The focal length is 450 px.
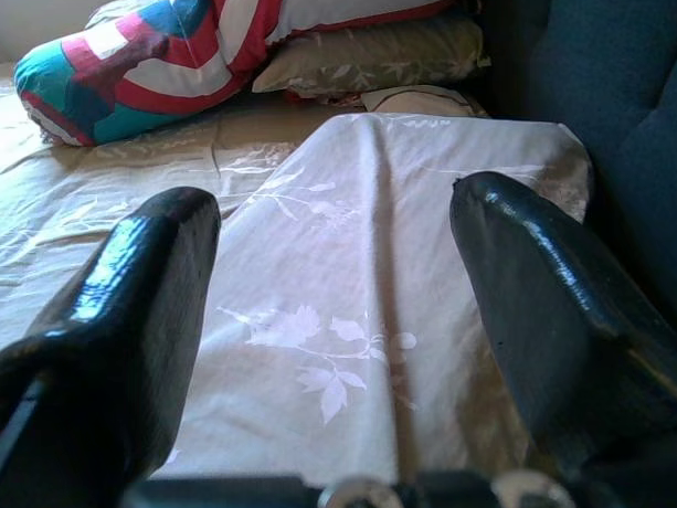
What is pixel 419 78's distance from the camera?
2.717 ft

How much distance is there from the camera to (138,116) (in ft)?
2.729

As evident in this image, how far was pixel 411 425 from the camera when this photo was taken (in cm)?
28.5

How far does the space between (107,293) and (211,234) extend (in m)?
0.040

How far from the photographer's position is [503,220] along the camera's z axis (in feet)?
0.247

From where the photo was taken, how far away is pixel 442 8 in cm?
76.4

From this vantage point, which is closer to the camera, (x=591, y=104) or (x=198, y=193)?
(x=198, y=193)

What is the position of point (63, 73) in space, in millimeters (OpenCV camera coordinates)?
(-497, -327, 783)

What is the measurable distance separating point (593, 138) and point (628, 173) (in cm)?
7.4

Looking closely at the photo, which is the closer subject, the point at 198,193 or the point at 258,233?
the point at 198,193

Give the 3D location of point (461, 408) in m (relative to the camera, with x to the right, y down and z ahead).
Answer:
(0.083, 0.104, 0.296)

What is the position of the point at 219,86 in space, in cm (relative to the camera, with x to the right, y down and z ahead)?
(-22.6, -31.9, 83.0)

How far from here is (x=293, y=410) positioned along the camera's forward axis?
0.315m

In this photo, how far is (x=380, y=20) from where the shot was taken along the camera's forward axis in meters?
0.757

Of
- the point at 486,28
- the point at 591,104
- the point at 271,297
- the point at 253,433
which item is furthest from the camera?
the point at 486,28

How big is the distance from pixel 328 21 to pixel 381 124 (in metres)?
0.257

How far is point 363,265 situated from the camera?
16.15 inches

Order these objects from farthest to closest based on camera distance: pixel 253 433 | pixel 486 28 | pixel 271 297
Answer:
pixel 486 28 > pixel 271 297 > pixel 253 433

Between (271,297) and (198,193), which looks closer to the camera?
(198,193)

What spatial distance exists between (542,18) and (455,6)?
212 mm

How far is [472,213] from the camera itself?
0.287 feet

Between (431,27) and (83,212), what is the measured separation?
2.279 feet
